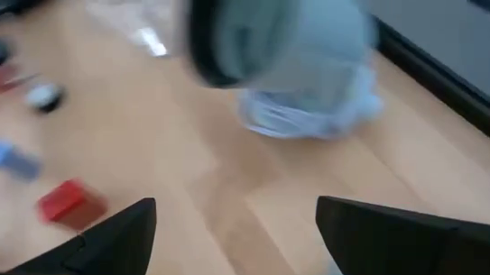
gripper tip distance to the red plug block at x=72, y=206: 9.4in
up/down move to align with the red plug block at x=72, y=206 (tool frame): down by 3.5in
